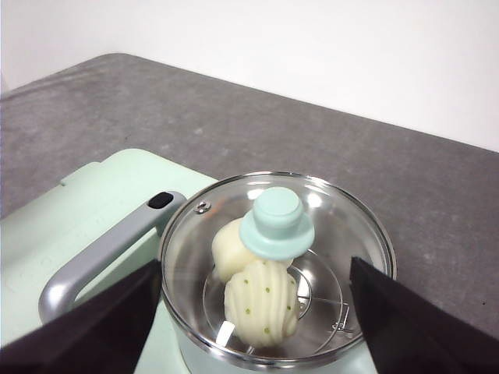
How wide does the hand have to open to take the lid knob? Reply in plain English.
The lid knob is approximately 4.2 centimeters in width.

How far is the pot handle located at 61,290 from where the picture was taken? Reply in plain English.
The distance between the lens and the pot handle located at 61,290 is 23.7 centimeters.

